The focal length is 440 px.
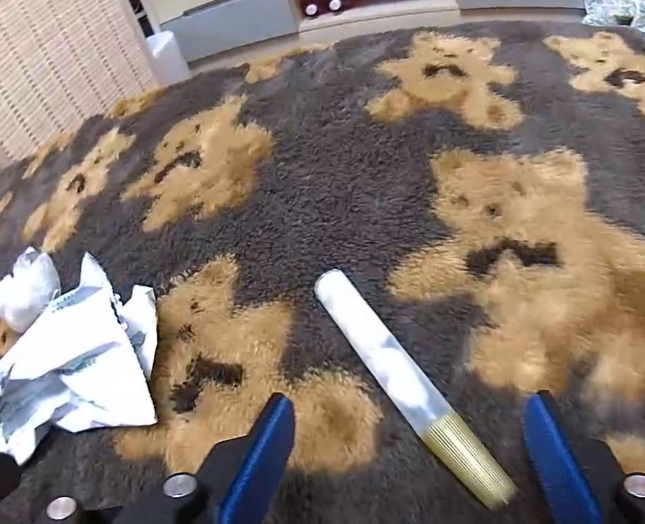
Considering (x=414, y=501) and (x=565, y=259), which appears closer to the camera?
(x=414, y=501)

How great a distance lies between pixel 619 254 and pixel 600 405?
2.55 inches

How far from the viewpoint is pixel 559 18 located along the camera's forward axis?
104.2cm

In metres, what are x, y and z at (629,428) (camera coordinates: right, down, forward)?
(0.093, 0.052, 0.102)

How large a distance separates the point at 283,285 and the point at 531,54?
9.03 inches

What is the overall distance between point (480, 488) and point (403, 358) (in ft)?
0.159

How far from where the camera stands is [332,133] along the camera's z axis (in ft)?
0.791

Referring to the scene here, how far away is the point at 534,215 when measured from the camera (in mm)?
165

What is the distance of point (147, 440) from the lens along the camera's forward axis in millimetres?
154

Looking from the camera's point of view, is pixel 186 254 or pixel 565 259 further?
pixel 186 254

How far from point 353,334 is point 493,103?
16.1cm

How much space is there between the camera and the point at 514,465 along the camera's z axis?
0.361 ft

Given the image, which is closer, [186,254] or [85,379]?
[85,379]

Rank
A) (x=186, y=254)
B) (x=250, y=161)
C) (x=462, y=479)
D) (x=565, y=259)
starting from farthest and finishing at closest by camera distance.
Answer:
(x=250, y=161) → (x=186, y=254) → (x=565, y=259) → (x=462, y=479)

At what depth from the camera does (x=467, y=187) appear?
0.185 m

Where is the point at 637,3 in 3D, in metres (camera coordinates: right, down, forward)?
(0.839, -0.774, 0.833)

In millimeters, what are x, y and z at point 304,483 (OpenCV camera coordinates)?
(-8, 70, 127)

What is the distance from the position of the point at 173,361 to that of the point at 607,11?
1383 millimetres

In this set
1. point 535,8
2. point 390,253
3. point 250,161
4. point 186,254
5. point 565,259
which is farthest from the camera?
point 535,8

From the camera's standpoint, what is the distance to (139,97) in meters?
0.386

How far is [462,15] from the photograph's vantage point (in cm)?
113.1

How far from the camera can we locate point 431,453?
0.121 meters

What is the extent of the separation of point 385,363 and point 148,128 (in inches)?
11.47
